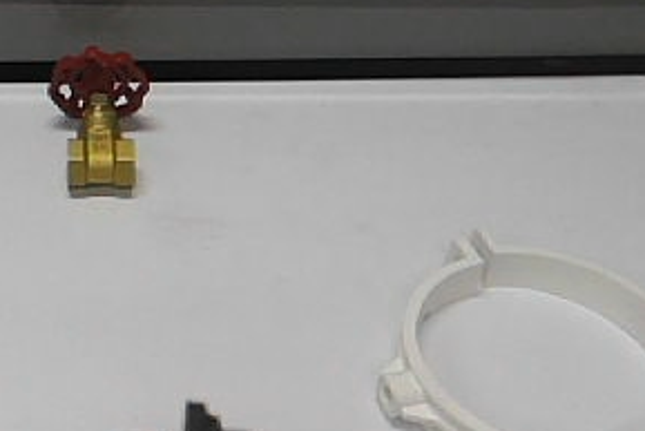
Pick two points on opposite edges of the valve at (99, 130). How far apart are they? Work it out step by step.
True size ≈ 7.3 cm
Endpoints: (99, 50), (99, 190)
Apparent size = 190 − 50 = 140 px
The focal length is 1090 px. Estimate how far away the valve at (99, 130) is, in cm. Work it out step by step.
Distance = focal length × true size ÷ apparent size = 1090 × 7.3 ÷ 140 = 56.8 cm
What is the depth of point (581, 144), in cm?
60.0
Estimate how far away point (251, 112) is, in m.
0.607
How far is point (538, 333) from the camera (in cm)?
48.9
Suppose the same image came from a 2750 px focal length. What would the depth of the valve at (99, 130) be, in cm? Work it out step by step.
Distance = focal length × true size ÷ apparent size = 2750 × 7.3 ÷ 140 = 143.4 cm
